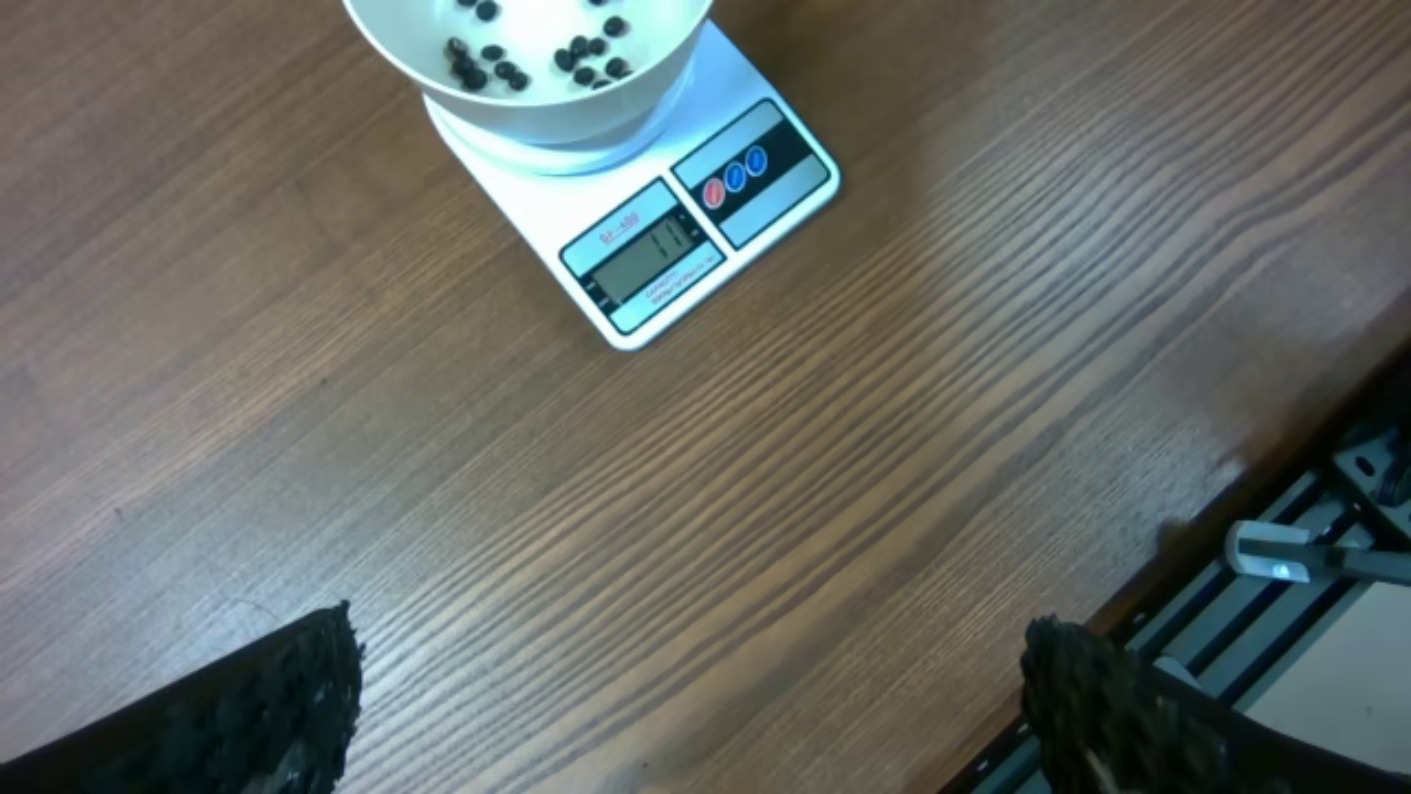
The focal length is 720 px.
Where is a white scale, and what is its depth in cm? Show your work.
Pixel: (649, 217)
Edge pixels: (523, 235), (743, 58)
Span in the image = √((743 − 523)² + (235 − 58)²) = 282 px
Real span ≈ 14.9 cm
Distance = focal length × real span / span in the image = 720 × 14.9 / 282 = 38.0 cm
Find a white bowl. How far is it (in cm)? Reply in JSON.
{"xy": [561, 111], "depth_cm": 28.9}
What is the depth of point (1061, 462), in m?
0.370
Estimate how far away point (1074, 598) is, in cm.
35.9
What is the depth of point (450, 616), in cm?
34.8
